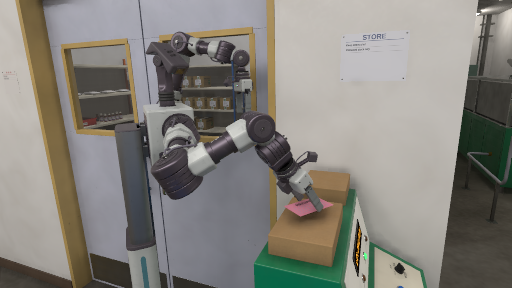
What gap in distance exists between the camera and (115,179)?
1984mm

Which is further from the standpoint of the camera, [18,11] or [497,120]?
[497,120]

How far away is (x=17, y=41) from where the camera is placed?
1841mm

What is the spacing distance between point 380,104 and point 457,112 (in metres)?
0.26

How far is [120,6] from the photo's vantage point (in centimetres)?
165.1

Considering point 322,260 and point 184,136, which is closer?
point 322,260

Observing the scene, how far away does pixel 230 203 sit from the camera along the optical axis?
168.0 centimetres

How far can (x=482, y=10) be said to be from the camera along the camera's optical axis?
919.2 cm

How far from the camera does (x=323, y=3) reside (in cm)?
114.4

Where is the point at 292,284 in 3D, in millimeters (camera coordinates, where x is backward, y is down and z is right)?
(-732, 352, 92)

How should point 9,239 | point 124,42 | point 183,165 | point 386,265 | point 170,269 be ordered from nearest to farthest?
point 183,165
point 386,265
point 124,42
point 170,269
point 9,239

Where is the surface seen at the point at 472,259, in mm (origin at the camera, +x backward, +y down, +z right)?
(-2476, 980, 1837)

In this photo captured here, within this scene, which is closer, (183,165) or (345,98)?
(183,165)

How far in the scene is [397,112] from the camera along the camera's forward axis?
113.5cm

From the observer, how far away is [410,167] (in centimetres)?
116.3

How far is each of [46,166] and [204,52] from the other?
1.53 metres

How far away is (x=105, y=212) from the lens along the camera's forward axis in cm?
209.9

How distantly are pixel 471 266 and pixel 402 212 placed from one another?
1798 mm

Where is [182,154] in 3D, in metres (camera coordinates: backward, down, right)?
(-0.675, 0.024, -0.170)

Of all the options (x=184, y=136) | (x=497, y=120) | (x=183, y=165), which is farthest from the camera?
(x=497, y=120)

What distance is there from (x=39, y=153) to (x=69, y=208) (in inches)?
17.39

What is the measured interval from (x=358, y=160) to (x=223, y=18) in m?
0.94

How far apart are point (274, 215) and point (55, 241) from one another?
179.9 cm
